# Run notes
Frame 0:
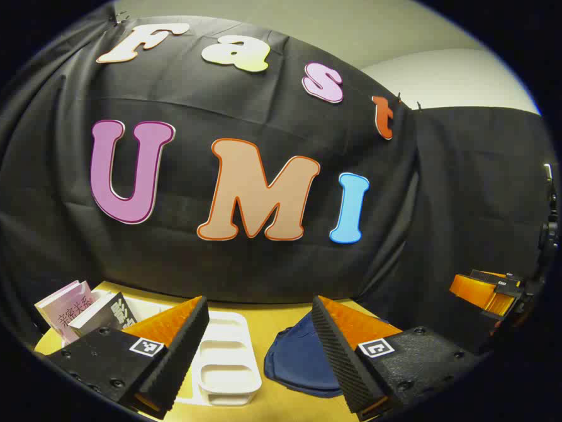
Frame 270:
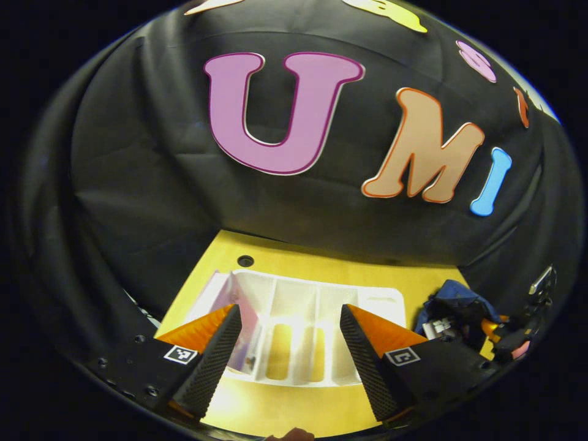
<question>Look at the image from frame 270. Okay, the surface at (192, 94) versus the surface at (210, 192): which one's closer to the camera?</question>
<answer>surface at (192, 94)</answer>
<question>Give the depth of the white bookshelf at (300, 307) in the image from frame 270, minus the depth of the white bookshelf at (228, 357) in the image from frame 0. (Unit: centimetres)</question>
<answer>14.6</answer>
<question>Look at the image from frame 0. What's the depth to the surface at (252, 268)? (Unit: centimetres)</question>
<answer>61.6</answer>
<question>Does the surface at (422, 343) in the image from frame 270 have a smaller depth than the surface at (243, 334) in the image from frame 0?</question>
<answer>yes</answer>
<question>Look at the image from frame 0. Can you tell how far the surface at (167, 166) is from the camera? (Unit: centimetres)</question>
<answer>43.0</answer>
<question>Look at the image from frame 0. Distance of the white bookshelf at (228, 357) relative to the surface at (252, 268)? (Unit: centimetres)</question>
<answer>37.0</answer>
